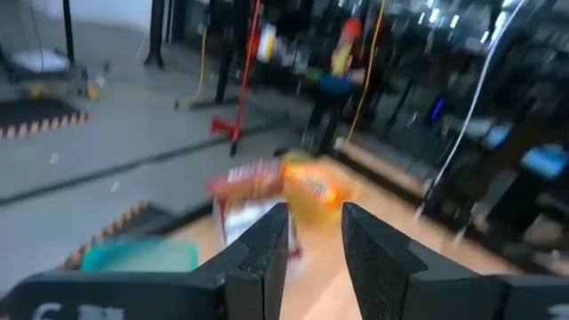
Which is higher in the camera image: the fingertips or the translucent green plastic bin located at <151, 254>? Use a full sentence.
The fingertips are higher in the camera image.
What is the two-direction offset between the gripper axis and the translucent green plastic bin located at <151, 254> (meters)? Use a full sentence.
To center the translucent green plastic bin located at <151, 254> on the tool axis, the gripper moves 0.191 meters to the left and 0.189 meters down.
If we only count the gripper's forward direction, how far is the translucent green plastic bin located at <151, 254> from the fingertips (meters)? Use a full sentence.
The fingertips would draw even with the translucent green plastic bin located at <151, 254> after a forward move of 0.219 meters.
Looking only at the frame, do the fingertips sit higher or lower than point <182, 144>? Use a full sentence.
In the frame, the fingertips appear lower than point <182, 144>.
